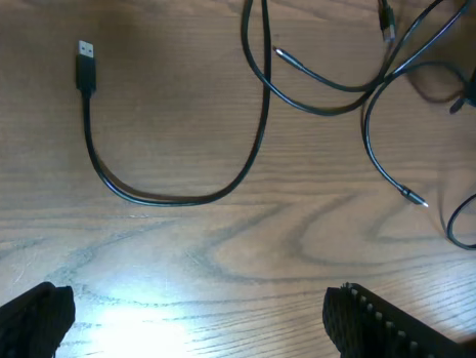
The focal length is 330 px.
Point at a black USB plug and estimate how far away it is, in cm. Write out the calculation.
Pixel: (86, 63)
Opposite edges: (85, 42), (85, 95)
Apparent size = 95 - 42 = 53 px
Physical size ≈ 4.4 cm
Depth = focal length · physical size / apparent size = 330 · 4.4 / 53 = 27.4 cm
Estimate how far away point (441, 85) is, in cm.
38.5
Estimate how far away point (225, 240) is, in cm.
30.5
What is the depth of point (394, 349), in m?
0.072
